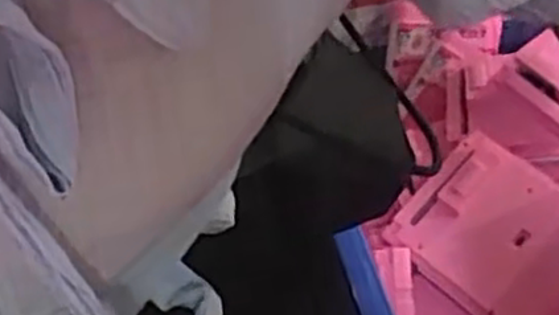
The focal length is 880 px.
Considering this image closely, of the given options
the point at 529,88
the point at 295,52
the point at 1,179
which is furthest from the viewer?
the point at 529,88

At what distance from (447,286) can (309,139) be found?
0.346m

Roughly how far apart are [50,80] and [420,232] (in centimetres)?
56.4

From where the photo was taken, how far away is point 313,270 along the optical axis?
466 mm

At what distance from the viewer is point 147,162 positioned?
0.270m

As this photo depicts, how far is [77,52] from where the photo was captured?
0.772ft

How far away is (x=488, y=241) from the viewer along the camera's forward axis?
29.52 inches

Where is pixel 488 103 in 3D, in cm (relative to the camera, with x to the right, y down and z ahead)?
(19.5, -5.0, 83.7)

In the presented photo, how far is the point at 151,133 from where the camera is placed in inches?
10.41

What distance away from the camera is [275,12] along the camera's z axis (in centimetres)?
28.5

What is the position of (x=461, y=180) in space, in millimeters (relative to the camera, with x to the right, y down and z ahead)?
(155, 20, 758)

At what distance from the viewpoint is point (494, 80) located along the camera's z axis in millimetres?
834

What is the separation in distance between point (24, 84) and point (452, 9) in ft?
0.472

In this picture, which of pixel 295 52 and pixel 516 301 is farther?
pixel 516 301

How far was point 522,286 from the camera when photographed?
2.413 feet

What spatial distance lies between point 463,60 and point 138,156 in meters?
0.663

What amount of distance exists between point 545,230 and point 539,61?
0.148 m

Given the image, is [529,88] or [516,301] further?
[529,88]

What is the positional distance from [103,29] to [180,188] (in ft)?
0.236

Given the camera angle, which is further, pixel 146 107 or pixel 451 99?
pixel 451 99

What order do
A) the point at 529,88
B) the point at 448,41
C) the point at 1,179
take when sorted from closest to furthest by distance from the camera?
the point at 1,179, the point at 529,88, the point at 448,41

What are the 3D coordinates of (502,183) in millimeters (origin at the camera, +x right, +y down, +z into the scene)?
(191, 22, 764)

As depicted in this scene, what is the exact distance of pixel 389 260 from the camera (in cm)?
73.0
